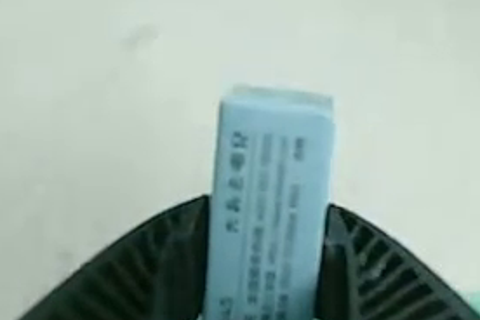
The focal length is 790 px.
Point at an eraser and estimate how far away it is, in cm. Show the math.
Location: (272, 254)
Edges: (205, 291), (314, 302)
Span in the image = √((314 - 205)² + (302 - 291)²) = 110 px
Physical span ≈ 1.7 cm
Distance = focal length × physical span / span in the image = 790 × 1.7 / 110 = 12.2 cm
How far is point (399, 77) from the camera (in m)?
0.41
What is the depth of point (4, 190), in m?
0.34
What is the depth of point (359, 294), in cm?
11.1
